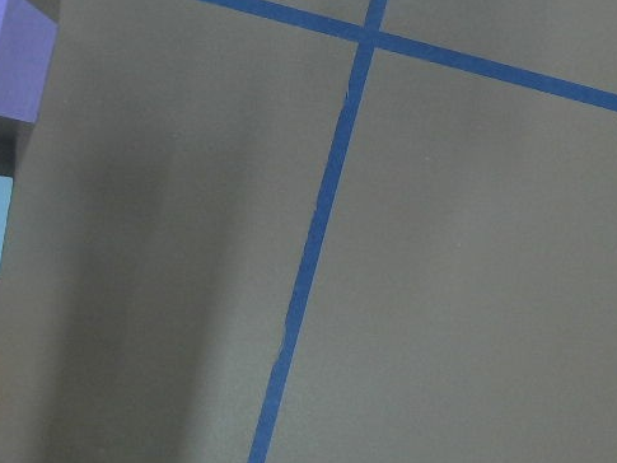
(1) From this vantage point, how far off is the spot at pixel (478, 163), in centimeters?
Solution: 35.9 cm.
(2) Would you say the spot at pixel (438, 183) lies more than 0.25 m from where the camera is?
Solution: Yes.
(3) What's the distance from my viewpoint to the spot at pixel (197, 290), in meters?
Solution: 0.357 m.
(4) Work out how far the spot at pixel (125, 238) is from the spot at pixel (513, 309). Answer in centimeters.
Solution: 24.1 cm.
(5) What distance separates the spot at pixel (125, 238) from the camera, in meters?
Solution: 0.355 m.
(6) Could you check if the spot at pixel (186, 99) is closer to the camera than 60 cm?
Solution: Yes.
